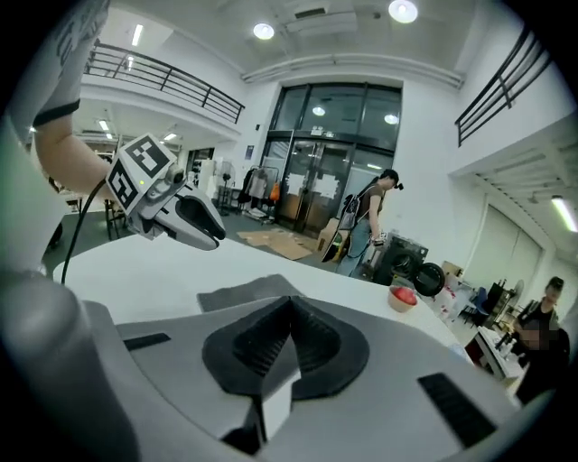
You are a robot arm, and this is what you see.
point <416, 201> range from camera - 2.1 m.
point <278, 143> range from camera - 3.8 m.
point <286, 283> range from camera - 0.4 m.
